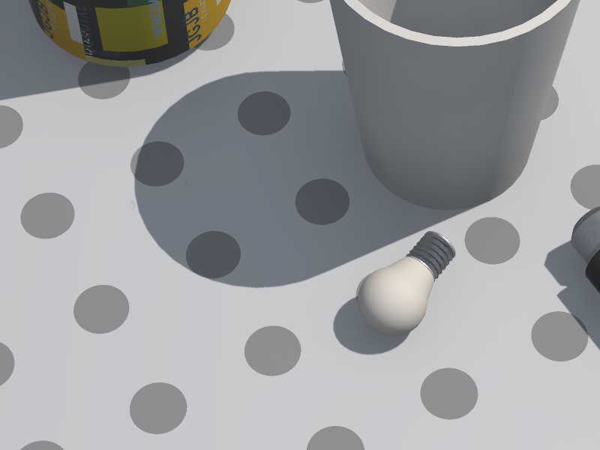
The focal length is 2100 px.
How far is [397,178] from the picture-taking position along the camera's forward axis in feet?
2.16

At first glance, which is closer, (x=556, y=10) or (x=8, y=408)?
(x=556, y=10)

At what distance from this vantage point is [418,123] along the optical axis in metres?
0.62

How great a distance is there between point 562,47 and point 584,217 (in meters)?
0.06

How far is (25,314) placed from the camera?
652mm

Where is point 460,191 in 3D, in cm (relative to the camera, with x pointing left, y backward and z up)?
(-5.0, -65.5, 1.0)

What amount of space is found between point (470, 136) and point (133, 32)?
0.12 m

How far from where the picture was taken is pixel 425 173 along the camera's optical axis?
0.65m

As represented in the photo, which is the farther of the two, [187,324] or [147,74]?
[147,74]

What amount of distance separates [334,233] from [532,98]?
0.275ft

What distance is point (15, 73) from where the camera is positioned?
0.70m

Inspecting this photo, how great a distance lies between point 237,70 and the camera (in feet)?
2.29

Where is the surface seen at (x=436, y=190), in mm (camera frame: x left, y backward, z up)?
(-42, -654, 11)

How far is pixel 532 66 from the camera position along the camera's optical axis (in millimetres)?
596

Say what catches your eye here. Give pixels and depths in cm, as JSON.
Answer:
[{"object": "bulb", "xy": [404, 287], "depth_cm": 62.9}]

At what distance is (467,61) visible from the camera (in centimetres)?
57.9

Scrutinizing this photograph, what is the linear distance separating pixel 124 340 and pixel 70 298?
23mm

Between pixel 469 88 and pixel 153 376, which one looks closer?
pixel 469 88
